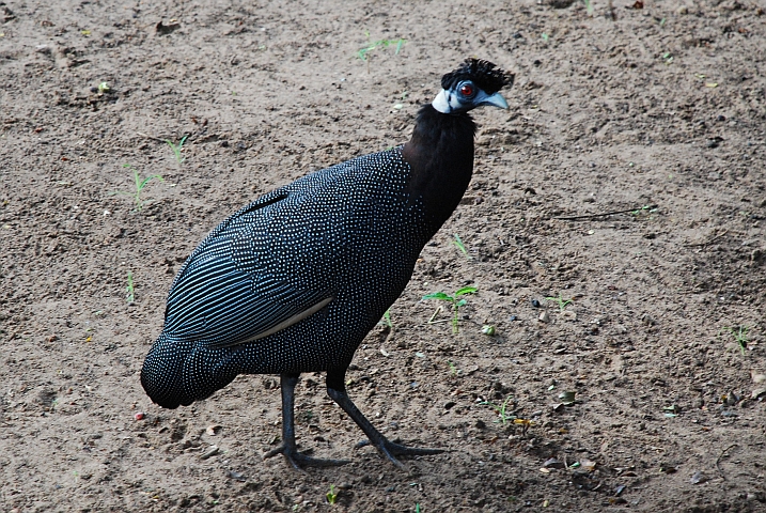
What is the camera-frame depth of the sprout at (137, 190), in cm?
530.7
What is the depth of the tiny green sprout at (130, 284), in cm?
504.0
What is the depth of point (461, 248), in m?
5.154
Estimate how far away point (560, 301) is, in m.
5.003
